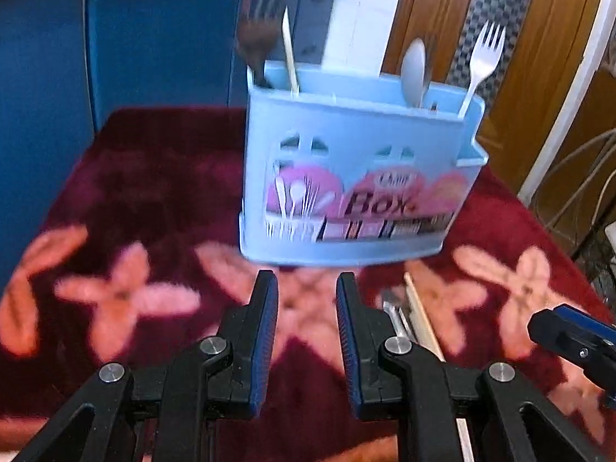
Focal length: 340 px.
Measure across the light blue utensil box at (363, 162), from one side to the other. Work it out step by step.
True size ≈ 15.6 cm
Edge pixels: (356, 266), (370, 75)
Size in pixels = √((370 - 356)² + (266 - 75)²) = 192 px
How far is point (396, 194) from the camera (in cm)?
23.9
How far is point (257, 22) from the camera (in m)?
0.161
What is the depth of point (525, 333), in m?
0.230
